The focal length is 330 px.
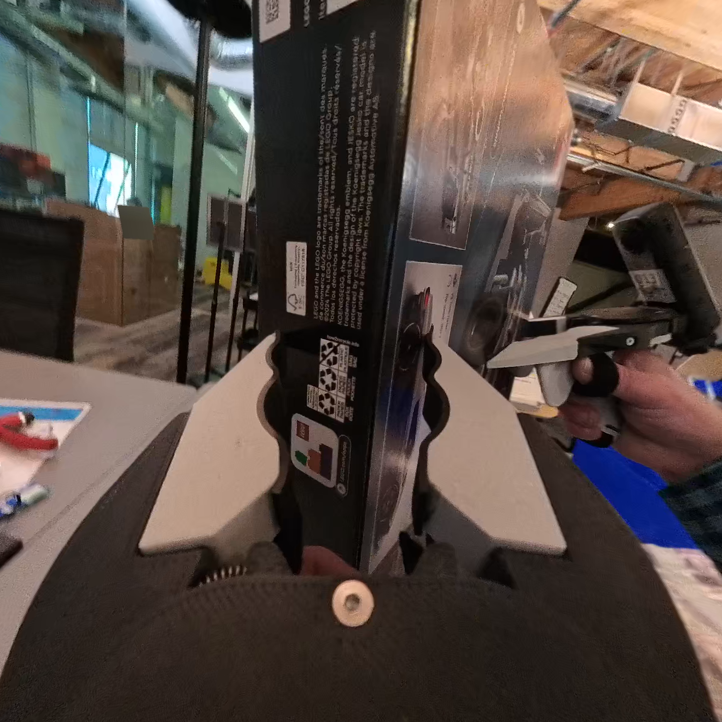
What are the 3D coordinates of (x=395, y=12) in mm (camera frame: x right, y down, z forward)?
(10, -101, 101)

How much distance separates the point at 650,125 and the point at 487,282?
406.0cm

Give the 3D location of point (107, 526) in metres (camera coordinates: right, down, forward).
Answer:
(-0.048, 0.032, 0.062)

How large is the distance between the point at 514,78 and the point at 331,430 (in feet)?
0.620

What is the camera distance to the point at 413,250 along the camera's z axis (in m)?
0.128

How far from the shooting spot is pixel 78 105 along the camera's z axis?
4434mm

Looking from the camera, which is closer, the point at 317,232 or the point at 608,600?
the point at 608,600

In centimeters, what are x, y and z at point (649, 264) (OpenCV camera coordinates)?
(22.9, -7.6, 27.3)

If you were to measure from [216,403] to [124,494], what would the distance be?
3.1 cm

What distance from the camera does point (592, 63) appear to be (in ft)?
11.139

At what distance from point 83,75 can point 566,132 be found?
21.210 ft

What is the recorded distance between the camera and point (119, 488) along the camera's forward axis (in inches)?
2.70

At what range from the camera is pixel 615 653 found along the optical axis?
4.7 cm

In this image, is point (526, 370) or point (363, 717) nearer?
point (363, 717)

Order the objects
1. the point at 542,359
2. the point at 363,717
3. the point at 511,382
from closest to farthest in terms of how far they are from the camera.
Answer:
the point at 363,717, the point at 542,359, the point at 511,382

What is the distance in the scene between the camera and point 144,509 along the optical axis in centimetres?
6.5

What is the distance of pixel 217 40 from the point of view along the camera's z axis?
2.926 metres

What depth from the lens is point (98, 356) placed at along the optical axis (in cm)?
232.7

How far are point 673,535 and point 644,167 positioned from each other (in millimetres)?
5490

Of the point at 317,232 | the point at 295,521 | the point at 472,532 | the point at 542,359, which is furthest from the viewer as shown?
the point at 542,359

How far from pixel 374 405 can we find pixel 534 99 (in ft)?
0.652

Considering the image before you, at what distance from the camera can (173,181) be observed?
4.436m

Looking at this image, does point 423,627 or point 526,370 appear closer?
point 423,627
